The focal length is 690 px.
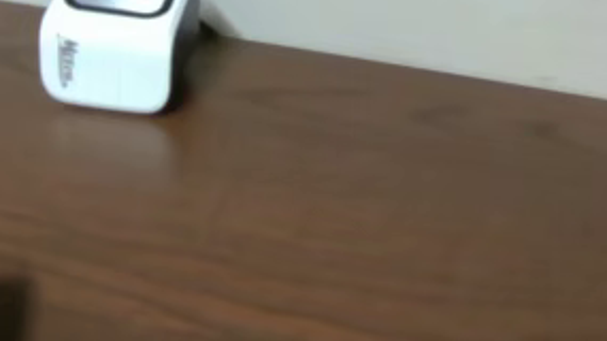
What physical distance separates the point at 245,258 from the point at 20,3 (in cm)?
40.6

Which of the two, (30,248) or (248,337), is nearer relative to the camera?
(248,337)

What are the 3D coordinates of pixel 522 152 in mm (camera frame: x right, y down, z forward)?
(162, -13, 495)

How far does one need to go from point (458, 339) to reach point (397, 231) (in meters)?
0.088

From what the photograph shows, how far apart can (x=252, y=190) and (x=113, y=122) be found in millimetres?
120

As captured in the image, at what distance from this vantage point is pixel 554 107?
564 millimetres

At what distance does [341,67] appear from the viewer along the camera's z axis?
1.946 ft

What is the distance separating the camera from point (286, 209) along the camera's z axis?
0.415 metres

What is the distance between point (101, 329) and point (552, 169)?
0.318 m

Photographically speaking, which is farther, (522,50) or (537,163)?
(522,50)

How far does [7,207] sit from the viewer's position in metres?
0.399

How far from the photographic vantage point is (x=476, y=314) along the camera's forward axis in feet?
1.144

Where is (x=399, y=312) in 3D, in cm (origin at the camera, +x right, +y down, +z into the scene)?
(4.9, 7.2, 34.7)

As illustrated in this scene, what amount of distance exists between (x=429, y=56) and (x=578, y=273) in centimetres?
27.6

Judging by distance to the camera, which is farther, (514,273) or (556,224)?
(556,224)

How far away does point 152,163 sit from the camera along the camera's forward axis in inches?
17.61

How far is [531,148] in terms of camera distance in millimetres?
503

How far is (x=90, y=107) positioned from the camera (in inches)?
19.68

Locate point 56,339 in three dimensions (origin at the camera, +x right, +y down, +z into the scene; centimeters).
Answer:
(-10.8, 7.5, 31.9)

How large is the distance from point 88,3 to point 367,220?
0.246m

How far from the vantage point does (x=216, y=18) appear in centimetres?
62.2

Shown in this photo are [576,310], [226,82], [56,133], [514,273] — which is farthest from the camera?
[226,82]

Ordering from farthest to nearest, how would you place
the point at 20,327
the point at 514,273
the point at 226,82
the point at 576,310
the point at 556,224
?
the point at 226,82, the point at 556,224, the point at 514,273, the point at 576,310, the point at 20,327
